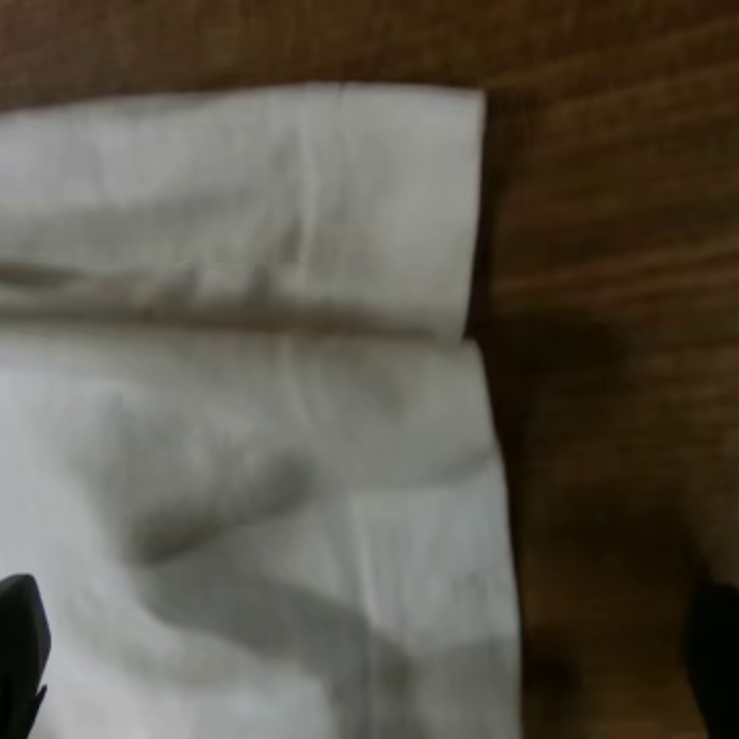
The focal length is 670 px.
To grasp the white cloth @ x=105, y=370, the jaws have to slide left.
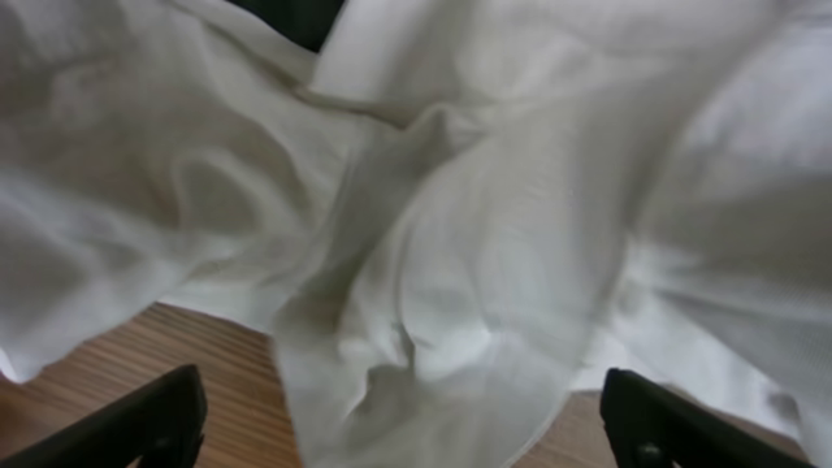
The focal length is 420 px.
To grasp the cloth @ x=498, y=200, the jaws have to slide right.
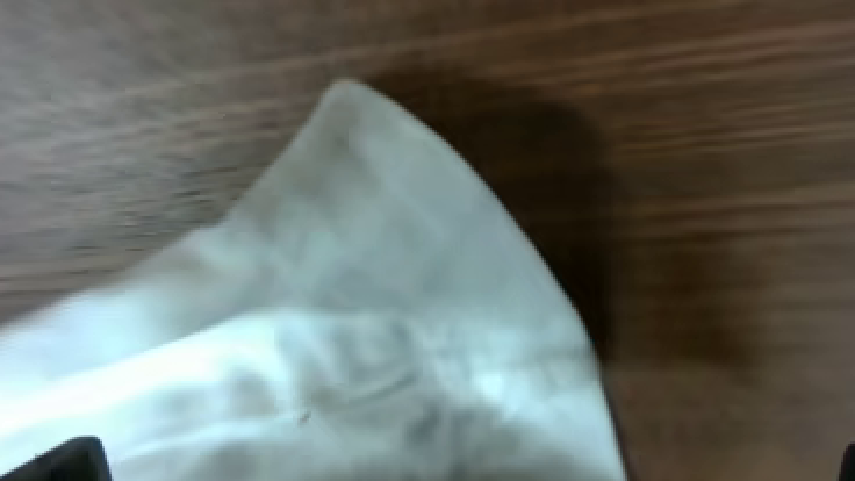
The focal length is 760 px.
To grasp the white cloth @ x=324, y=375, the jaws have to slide left.
